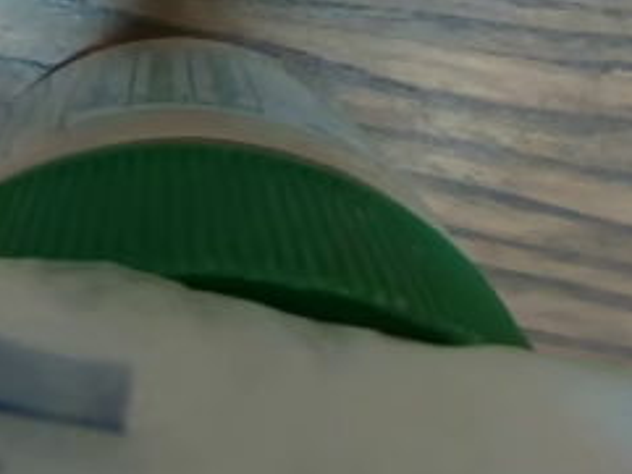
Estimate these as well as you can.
> How far is point (593, 9) from me, looking through this camera in centimeters? Return JSON.
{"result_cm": 13}
> For point (137, 85) and point (216, 155), which is farther from the camera? Return JSON.
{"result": "point (137, 85)"}
> i need the depth for point (609, 247)
Report lengths in centimeters. Return JSON.
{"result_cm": 15}
> Find out if point (591, 276) is farther than 8 cm from the camera
Return JSON.
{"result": true}
